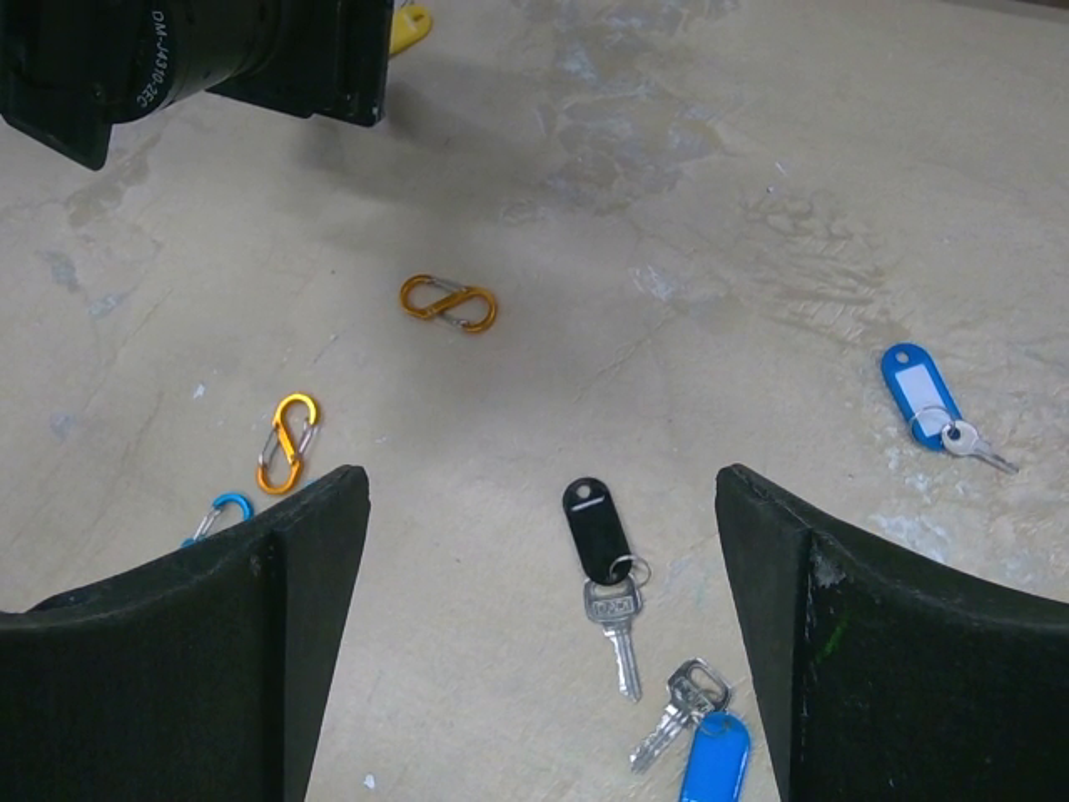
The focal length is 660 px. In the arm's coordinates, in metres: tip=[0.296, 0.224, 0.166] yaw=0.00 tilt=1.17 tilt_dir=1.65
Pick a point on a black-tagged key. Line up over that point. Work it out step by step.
Black-tagged key: pixel (595, 525)
Where the gripper would land: (607, 532)
Error right in the image: about -0.005 m
Error up in the image: about 0.004 m
Image right, in the arm's axes = (cos(yaw), sin(yaw)) = (cos(0.00), sin(0.00)) = (1.000, 0.000)
Image up, in the arm's axes = (-sin(yaw), cos(yaw)) = (0.000, 1.000)
Move = error right * image right + error up * image up = -0.005 * (1.000, 0.000) + 0.004 * (0.000, 1.000) = (-0.005, 0.004) m
Target = tip + move = (0.296, 0.224) + (-0.005, 0.004) = (0.291, 0.228) m
Distance to move = sqrt((-0.005)^2 + 0.004^2) = 0.006 m
Lined up already (within 0.02 m)? 0.006 < 0.02, so yes
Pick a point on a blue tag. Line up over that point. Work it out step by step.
Blue tag: pixel (714, 776)
Where the gripper would land: (607, 532)
Error right in the image: about 0.040 m
Error up in the image: about -0.097 m
Image right, in the arm's axes = (cos(yaw), sin(yaw)) = (cos(0.00), sin(0.00)) = (1.000, 0.000)
Image up, in the arm's axes = (-sin(yaw), cos(yaw)) = (0.000, 1.000)
Move = error right * image right + error up * image up = 0.040 * (1.000, 0.000) + (-0.097) * (0.000, 1.000) = (0.040, -0.097) m
Target = tip + move = (0.296, 0.224) + (0.040, -0.097) = (0.336, 0.127) m
Distance to move = sqrt(0.040^2 + (-0.097)^2) = 0.105 m
Lined up already (within 0.02 m)? 0.105 >= 0.02, so no
